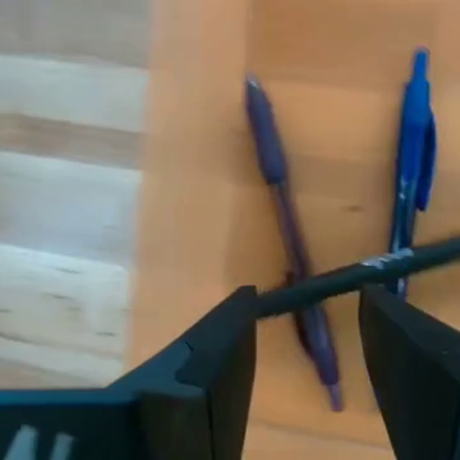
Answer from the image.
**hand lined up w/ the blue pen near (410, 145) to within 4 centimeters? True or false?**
False

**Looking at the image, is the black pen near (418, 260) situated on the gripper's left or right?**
To line up with the black pen near (418, 260), the gripper must shift right.

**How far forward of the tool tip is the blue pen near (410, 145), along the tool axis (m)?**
The forward distance from the fingertips along the gripper's pointing direction to the blue pen near (410, 145) is 0.064 meters.

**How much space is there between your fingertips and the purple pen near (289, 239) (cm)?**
The purple pen near (289, 239) lies roughly 6.8 centimeters from the fingertips.

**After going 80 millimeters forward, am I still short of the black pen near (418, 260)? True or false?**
False

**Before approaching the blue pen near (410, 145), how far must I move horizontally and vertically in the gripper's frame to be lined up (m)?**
Aligning the claw with the blue pen near (410, 145) in the gripper's own frame takes 0.041 meters to the right and 0.031 meters up.

